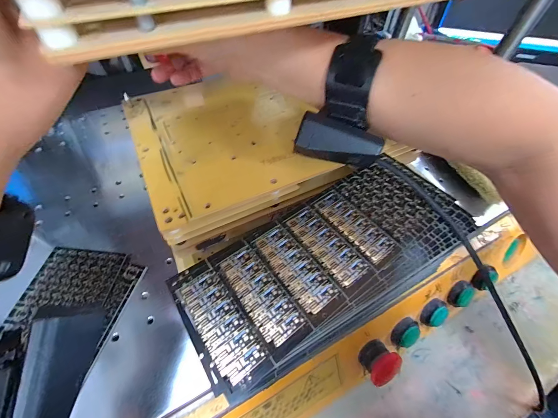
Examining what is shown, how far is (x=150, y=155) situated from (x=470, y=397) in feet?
1.37

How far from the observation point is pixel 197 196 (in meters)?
0.21

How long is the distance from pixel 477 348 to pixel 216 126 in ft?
1.31

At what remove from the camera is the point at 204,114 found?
28.0cm

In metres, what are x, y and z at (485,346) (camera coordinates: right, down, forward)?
(0.248, 0.165, 0.305)

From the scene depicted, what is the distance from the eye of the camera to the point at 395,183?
229mm

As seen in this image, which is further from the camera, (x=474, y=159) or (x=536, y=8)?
(x=536, y=8)

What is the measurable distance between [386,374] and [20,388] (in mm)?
258

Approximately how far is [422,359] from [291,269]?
0.794 feet

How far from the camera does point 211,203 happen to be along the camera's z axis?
210 mm

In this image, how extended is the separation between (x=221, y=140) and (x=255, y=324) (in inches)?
7.00

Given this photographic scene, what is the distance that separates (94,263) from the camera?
0.26m

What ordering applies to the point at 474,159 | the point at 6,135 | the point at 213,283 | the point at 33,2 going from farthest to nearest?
the point at 474,159 → the point at 213,283 → the point at 6,135 → the point at 33,2

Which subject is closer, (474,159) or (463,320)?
(474,159)

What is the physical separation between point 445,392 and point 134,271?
35.8 centimetres

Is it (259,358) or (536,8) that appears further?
(536,8)

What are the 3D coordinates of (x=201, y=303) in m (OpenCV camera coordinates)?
(-0.050, 0.060, 0.162)

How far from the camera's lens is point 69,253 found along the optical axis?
0.26 m

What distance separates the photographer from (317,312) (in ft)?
0.53

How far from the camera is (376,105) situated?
0.20 m

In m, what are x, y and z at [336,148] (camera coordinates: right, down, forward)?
(0.047, -0.051, 0.210)

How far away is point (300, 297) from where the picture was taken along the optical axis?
0.548 ft

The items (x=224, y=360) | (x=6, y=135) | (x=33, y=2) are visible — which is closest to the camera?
(x=33, y=2)
